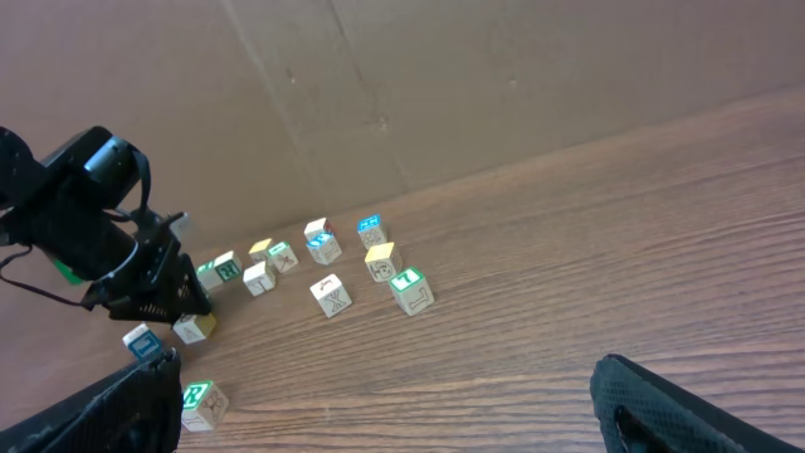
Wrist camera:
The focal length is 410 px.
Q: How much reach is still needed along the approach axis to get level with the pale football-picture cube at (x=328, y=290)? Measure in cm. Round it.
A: 29
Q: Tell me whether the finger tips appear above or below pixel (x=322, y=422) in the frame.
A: above
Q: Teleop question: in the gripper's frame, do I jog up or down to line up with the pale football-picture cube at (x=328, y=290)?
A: down
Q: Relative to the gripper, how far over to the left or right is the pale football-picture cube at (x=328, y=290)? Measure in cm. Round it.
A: 8 to the left
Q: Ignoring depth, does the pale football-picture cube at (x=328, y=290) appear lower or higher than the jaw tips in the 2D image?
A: higher
